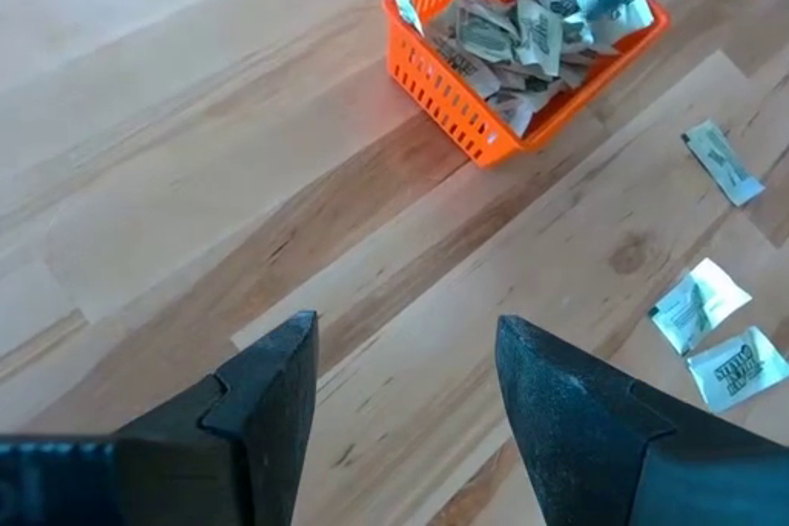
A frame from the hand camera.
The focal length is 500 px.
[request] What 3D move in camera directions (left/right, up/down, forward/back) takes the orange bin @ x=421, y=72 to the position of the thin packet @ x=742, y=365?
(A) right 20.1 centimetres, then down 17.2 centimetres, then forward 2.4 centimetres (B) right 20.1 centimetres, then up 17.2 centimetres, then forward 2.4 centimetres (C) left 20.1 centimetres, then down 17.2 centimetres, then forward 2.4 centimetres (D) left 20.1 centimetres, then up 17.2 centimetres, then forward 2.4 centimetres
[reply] (A) right 20.1 centimetres, then down 17.2 centimetres, then forward 2.4 centimetres
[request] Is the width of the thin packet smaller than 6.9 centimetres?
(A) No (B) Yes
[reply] (B) Yes
